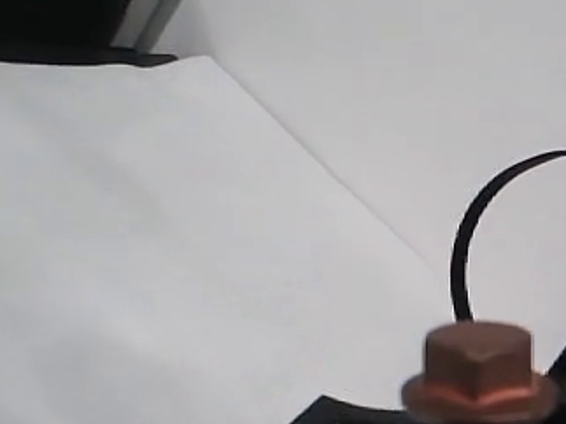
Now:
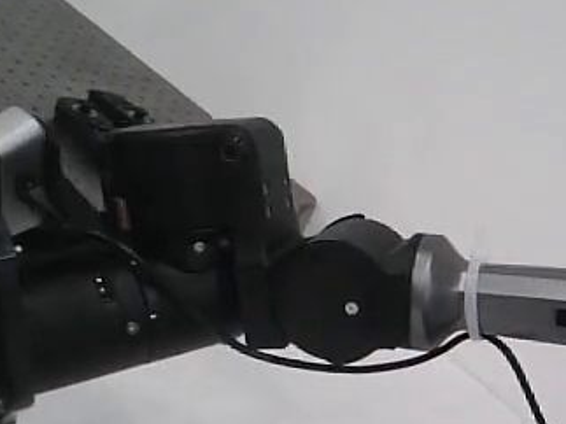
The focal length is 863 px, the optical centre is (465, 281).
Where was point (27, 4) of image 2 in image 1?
out of view
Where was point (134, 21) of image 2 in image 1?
out of view
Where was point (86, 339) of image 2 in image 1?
moved
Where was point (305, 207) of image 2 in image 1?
out of view
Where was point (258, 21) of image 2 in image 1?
out of view
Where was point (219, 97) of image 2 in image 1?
out of view
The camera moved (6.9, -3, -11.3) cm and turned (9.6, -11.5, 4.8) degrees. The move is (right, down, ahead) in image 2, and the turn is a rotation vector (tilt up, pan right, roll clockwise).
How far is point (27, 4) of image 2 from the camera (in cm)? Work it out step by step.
Match in image 1: out of view, so can't triangulate
Depth by eye ≈ 106.7 cm
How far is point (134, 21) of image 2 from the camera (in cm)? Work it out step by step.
Match in image 1: out of view, so can't triangulate
Depth by eye ≈ 111.3 cm
